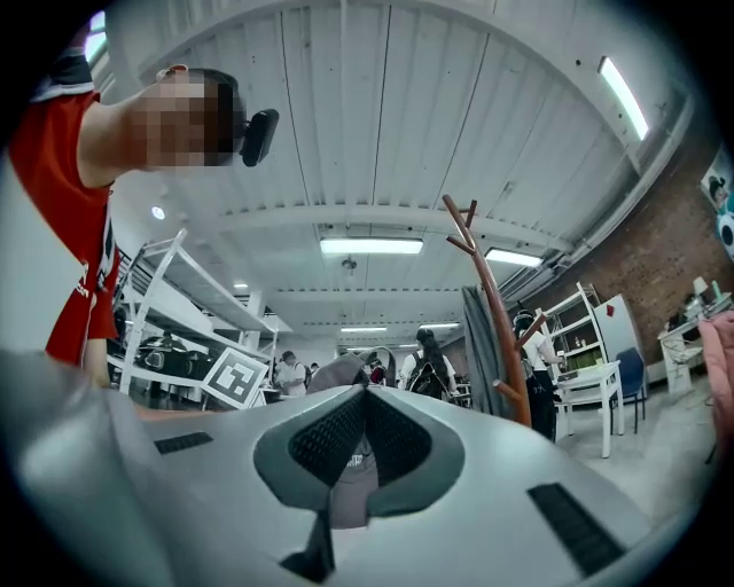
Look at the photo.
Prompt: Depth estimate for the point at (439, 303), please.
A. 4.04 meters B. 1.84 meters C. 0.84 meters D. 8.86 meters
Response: A

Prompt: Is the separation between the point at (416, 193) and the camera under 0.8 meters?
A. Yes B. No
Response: B

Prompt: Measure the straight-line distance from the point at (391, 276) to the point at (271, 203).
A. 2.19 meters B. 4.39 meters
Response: A

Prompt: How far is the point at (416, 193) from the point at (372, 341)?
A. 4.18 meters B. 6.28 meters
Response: A

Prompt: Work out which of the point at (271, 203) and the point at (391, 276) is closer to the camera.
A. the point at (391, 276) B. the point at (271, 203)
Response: B

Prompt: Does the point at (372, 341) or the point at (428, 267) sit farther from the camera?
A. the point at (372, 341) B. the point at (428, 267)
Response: A

